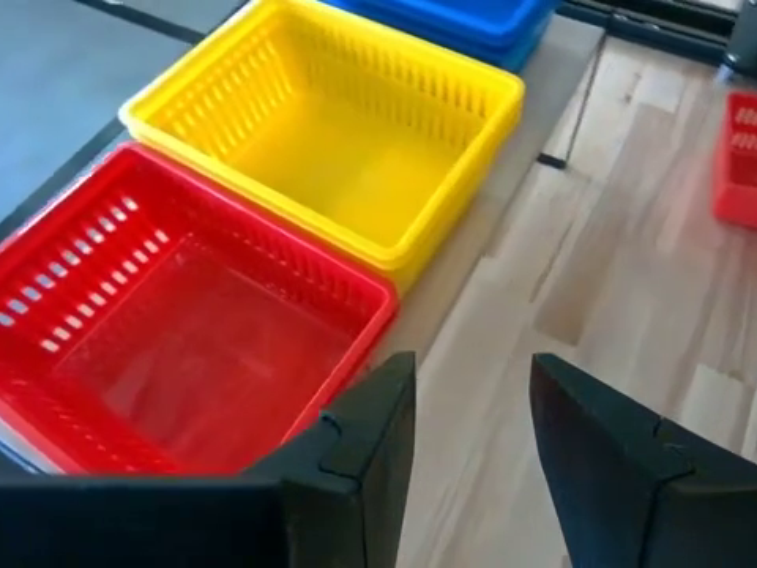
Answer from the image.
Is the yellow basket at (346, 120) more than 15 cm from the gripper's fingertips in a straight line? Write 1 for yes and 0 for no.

1

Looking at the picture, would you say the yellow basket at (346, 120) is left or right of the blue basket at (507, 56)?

left

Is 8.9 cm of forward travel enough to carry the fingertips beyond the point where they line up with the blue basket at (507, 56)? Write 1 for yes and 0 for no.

0

